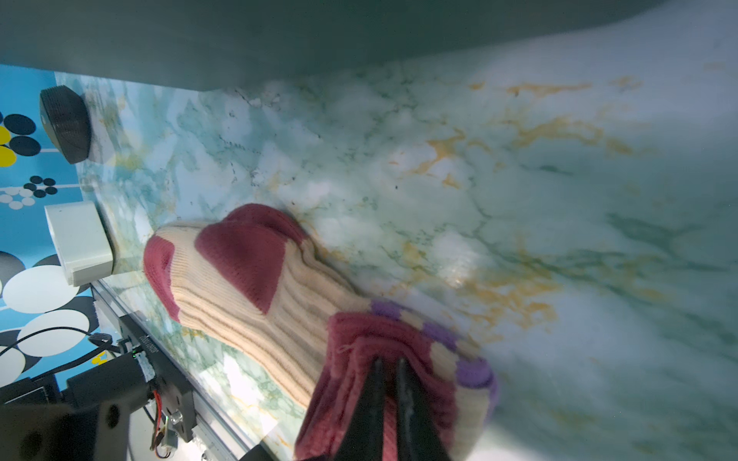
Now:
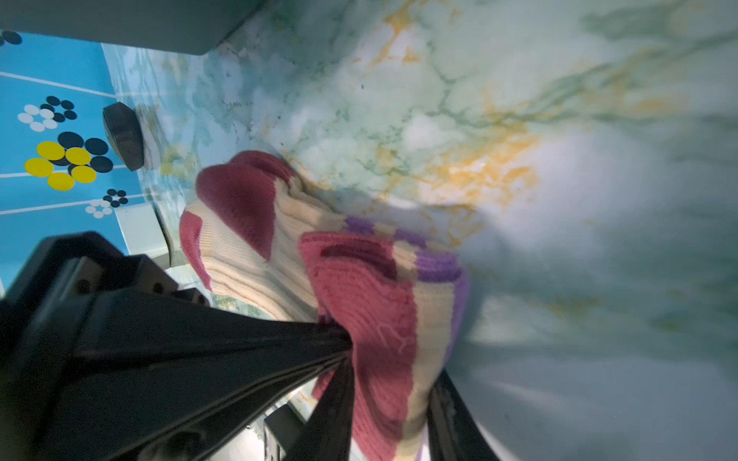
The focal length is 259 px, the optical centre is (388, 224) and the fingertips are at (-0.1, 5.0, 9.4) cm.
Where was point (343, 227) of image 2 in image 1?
[368, 311]
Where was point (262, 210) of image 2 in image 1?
[267, 267]
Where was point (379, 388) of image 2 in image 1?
out of view
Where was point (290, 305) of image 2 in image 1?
[287, 361]
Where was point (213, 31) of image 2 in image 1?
[227, 80]
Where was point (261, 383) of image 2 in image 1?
out of view
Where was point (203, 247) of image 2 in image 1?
[175, 276]
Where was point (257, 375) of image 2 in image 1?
out of view
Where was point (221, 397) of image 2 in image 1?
out of view
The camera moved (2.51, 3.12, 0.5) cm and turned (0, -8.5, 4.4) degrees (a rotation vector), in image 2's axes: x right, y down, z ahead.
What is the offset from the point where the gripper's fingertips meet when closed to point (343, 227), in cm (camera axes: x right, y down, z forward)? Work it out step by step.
Match in image 1: (368, 311)
Lens distortion: small
Corrected for the turn = (368, 311) rotated by (0, 8.5, -4.4) degrees = (413, 311)
Parallax in y = 311 − 227 = 84 px
Pixels from centre = 311 − 224 = 87 px
Depth = (focal length × move down − pixels from centre × move ahead) / parallax = (259 × 3.12 − 87 × 0.5) / 84 = (808.08 − 43.5) / 84 = 764.58 / 84 = 9.1 cm
Right of the camera = (x − centre x) × depth / focal length = (343 − 388) × 9.1 / 259 = -1.6 cm
Down from the camera = (y − centre y) × depth / focal length = (227 − 224) × 9.1 / 259 = 0.1 cm
From the fingertips = (right, down, depth) − fingertips = (-1.6, 0.1, 9.1) − (-0.1, 5.0, 9.4) = (-1.5, -4.9, -0.3) cm
Is that point where the fingertips would close? no
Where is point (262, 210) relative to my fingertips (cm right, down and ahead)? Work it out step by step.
Match in image 1: (267, 267)
Lens distortion: small
Corrected for the turn = (267, 267) rotated by (0, 8.5, -4.4) degrees = (314, 272)
Parallax in y = 272 − 210 = 62 px
Pixels from centre = 272 − 224 = 48 px
Depth = (focal length × move down − pixels from centre × move ahead) / parallax = (259 × 3.12 − 48 × 0.5) / 62 = (808.08 − 24) / 62 = 784.08 / 62 = 12.6 cm
Right of the camera = (x − centre x) × depth / focal length = (262 − 388) × 12.6 / 259 = -6.1 cm
Down from the camera = (y − centre y) × depth / focal length = (210 − 224) × 12.6 / 259 = -0.7 cm
From the fingertips = (right, down, depth) − fingertips = (-6.1, -0.7, 12.6) − (-0.1, 5.0, 9.4) = (-6.0, -5.7, 3.2) cm
Is that point where the fingertips would close? no
